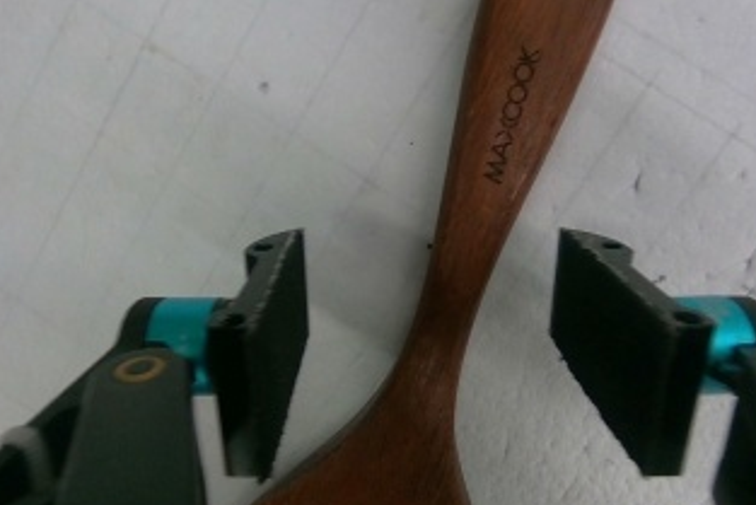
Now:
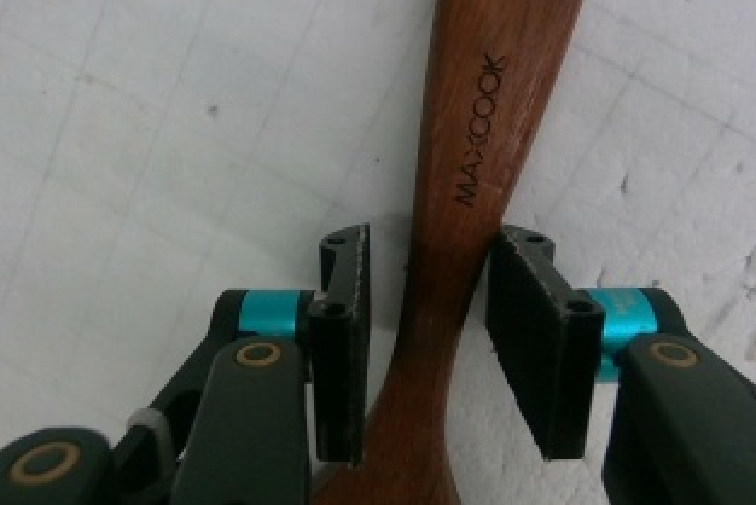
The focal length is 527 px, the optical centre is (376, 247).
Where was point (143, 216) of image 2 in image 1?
[186, 179]
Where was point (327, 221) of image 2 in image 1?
[359, 196]
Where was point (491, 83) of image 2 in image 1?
[525, 73]
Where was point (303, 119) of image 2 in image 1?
[346, 100]
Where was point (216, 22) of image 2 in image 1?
[276, 7]
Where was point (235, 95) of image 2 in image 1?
[286, 74]
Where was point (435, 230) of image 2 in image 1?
[463, 207]
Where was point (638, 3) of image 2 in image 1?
[658, 20]
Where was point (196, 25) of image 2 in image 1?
[258, 8]
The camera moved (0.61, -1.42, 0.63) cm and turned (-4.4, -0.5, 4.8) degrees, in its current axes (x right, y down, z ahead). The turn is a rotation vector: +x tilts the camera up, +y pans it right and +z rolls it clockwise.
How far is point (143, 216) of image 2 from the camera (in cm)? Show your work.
In image 1: (186, 179)
Lens distortion: small
Without the rotation = (186, 179) rotated by (4.4, 0.5, -4.8) degrees = (182, 154)
Shift in y = 154 - 216 = -62 px
Pixels from centre = 154 - 247 = -93 px
Depth = (focal length * move down - pixels from centre * move ahead) / shift = (527 * (-1.42) - (-93) * 0.63) / (-62) = (-748.34 - (-58.59)) / (-62) = -689.75 / (-62) = 11.1 cm
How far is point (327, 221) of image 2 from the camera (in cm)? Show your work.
In image 1: (359, 196)
Lens distortion: small
Without the rotation = (359, 196) rotated by (4.4, 0.5, -4.8) degrees = (357, 156)
Shift in y = 156 - 221 = -65 px
Pixels from centre = 156 - 247 = -91 px
Depth = (focal length * move down - pixels from centre * move ahead) / shift = (527 * (-1.42) - (-91) * 0.63) / (-65) = (-748.34 - (-57.33)) / (-65) = -691.01 / (-65) = 10.6 cm
